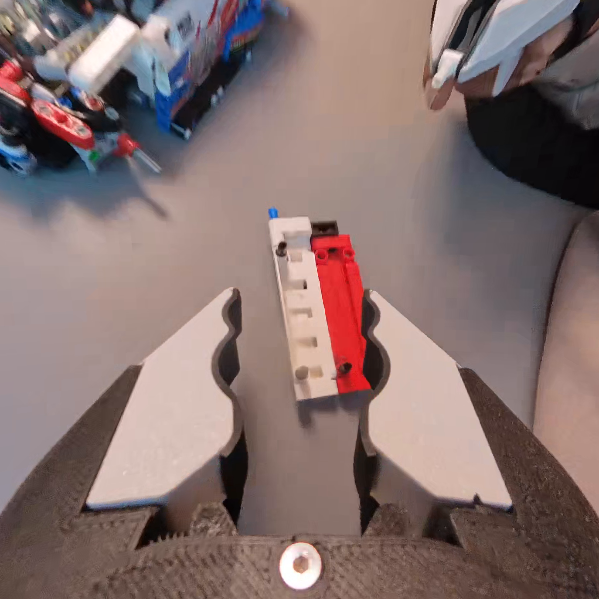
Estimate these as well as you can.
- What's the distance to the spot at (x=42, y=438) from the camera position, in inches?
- approx. 5.3in
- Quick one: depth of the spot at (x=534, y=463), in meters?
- approx. 0.066m
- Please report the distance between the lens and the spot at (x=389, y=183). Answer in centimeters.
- approx. 25.3cm
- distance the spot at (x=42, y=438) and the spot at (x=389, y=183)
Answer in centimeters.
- approx. 24.3cm
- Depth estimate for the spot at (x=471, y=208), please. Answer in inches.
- approx. 10.9in
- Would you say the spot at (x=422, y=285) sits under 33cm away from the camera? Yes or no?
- yes
